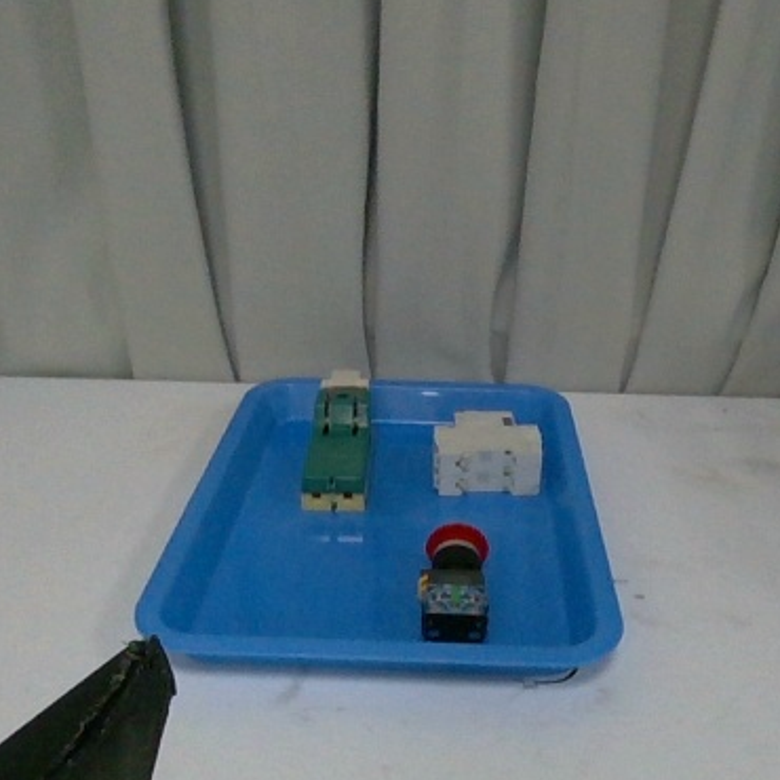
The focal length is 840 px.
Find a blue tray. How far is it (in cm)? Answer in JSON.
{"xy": [243, 589], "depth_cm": 51.7}
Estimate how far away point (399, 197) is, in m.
0.645
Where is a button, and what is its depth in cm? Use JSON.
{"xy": [458, 582], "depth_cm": 47.2}
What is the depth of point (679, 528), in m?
0.585
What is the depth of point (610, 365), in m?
0.739
